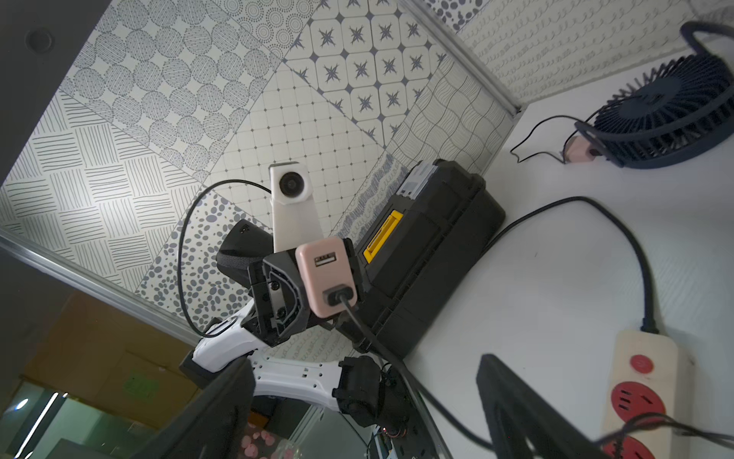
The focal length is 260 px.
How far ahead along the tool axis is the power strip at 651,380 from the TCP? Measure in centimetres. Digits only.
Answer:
9.6
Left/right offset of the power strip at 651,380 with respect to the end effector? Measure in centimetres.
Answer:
right by 27.1
